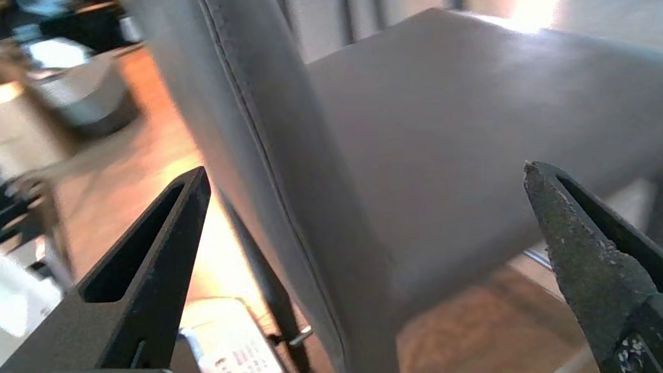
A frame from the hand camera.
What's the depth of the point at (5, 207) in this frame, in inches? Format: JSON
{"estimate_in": 24.1}
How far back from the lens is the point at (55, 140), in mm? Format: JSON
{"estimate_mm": 1772}
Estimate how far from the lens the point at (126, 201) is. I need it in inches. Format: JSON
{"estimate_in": 57.7}
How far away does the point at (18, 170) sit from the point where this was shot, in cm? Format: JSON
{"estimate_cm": 179.4}
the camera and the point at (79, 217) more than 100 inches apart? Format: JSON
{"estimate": false}
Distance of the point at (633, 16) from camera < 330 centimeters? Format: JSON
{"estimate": true}
